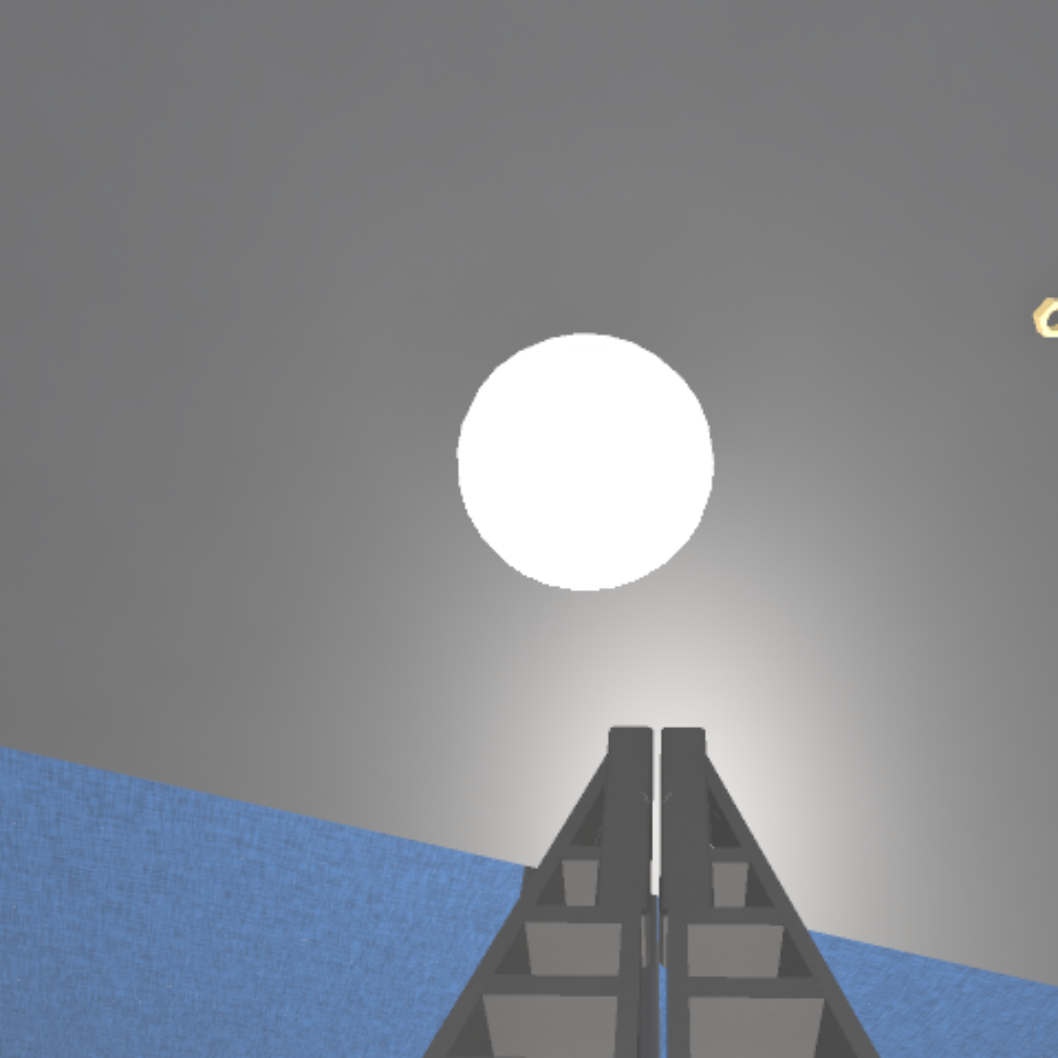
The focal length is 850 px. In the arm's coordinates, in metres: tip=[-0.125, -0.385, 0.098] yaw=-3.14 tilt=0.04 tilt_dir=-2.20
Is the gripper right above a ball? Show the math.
Ball: at (585, 461)
Going straight down, the gripper lands at: (651, 466)
Gap right in the picture ≈ -0.015 m
Gap up in the picture ≈ 0.003 m
Picture right, in the arm's axes = (cos(yaw), sin(yaw)) = (cos(-3.14), sin(-3.14)) = (-1.000, -0.002)
Picture up, in the arm's axes = (-sin(yaw), cos(yaw)) = (0.002, -1.000)
Move = gap right · picture right + gap up · picture up = -0.015 · (-1.000, -0.002) + 0.003 · (0.002, -1.000) = (0.015, -0.003) m
Target = tip + move = (-0.125, -0.385) + (0.015, -0.003) = (-0.110, -0.388) m
Distance to move = √(0.015² + (-0.003)²) = 0.015 m
Lined up (within 0.02 m)? 0.015 < 0.02, so yes
